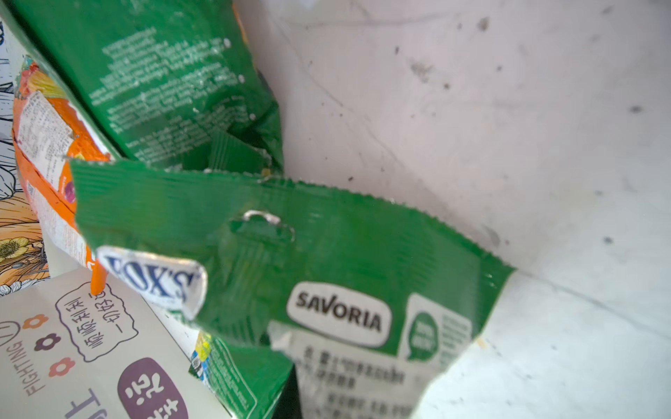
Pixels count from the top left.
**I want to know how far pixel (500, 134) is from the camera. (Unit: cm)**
6.7cm

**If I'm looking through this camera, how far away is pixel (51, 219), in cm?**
19.7cm

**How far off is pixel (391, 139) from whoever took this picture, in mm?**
83mm

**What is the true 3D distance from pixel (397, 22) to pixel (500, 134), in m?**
0.044m

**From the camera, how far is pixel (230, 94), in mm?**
84mm

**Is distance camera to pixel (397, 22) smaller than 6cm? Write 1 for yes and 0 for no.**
0

